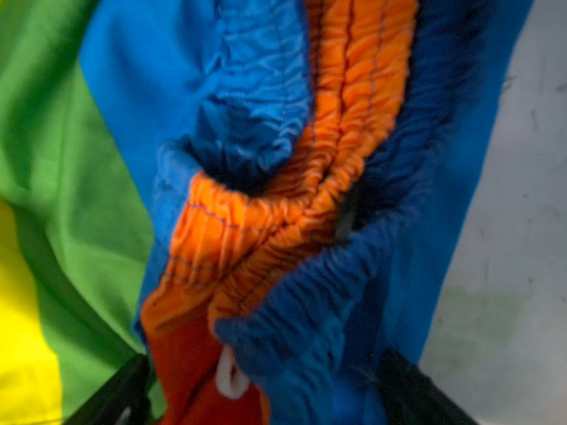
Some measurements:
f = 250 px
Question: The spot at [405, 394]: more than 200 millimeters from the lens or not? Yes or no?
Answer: No

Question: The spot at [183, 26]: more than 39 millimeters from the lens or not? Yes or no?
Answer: Yes

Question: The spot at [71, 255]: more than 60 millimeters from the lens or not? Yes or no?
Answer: Yes

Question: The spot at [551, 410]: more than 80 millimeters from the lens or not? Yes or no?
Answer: Yes

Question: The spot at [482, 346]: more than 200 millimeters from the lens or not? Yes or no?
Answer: No

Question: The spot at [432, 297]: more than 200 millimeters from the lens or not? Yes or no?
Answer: No

